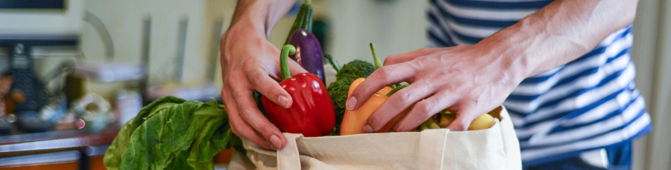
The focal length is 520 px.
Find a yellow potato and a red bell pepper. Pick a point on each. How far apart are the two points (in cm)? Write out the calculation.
Yellow potato: pixel (473, 125), depth ≈ 50.2 cm
Red bell pepper: pixel (303, 104), depth ≈ 54.0 cm
Gap in the image plane ≈ 16.7 cm
Depth gap = 54.0 - 50.2 = 3.8 cm
Straight-line distance = sqrt(gap in the image plane^2 + depth gap^2) = sqrt(16.7^2 + 3.8^2) = 17.1 cm
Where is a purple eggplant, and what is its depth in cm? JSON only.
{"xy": [308, 52], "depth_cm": 65.6}
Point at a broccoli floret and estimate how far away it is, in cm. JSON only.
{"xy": [344, 87], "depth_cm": 59.3}
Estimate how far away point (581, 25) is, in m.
0.583
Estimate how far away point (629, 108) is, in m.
0.755
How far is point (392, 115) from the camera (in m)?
0.476
